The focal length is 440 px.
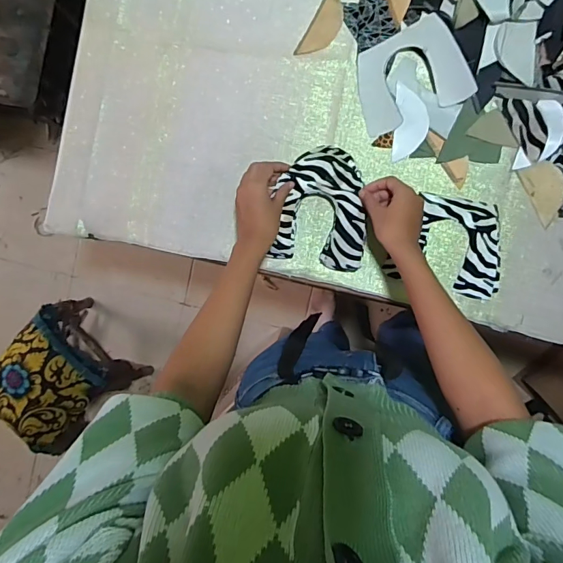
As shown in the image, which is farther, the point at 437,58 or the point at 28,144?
the point at 28,144

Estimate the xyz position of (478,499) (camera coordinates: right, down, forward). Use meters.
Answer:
(0.117, 0.130, 0.260)

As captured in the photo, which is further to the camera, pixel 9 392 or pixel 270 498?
pixel 9 392

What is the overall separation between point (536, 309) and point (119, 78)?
0.72 meters

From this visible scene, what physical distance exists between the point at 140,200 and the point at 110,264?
0.83m

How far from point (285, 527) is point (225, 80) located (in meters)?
0.63

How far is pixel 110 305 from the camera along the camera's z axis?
147.1cm

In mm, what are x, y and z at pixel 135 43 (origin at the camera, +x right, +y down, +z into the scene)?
(-231, -376, 692)

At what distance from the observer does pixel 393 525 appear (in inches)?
9.93

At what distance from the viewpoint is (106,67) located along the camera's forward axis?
693mm

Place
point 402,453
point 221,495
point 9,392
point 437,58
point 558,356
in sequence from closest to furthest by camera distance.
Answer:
point 221,495 → point 402,453 → point 437,58 → point 9,392 → point 558,356

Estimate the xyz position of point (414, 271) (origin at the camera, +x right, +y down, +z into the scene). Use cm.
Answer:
(15.6, -1.2, 51.5)

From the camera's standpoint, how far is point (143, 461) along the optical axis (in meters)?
0.31

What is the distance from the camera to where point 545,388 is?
1.28 metres

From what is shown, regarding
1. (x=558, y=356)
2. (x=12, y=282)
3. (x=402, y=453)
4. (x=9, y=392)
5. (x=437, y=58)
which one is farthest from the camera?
(x=12, y=282)

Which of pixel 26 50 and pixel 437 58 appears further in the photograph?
pixel 26 50

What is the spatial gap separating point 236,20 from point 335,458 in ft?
2.14

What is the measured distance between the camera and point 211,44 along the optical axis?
0.68 meters

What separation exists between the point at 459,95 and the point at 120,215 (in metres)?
0.54

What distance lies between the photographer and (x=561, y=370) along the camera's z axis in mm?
1243

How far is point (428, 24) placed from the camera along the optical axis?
60.8cm

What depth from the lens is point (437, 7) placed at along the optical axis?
2.026 feet

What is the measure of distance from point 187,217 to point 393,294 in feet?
1.11
